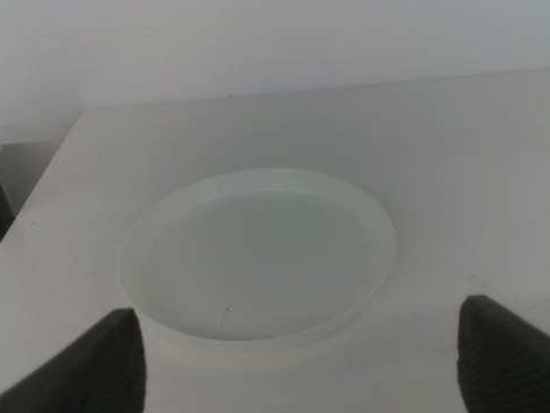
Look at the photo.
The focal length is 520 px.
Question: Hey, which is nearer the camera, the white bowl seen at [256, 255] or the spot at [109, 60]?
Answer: white bowl seen at [256, 255]

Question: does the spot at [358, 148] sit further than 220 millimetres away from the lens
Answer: yes

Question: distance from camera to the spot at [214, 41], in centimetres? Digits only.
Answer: 59.2

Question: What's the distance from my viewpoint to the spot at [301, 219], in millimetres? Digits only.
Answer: 398

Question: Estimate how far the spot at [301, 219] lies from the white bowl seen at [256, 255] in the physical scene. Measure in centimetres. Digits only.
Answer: 5.2

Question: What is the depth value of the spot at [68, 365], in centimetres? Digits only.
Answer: 9.0

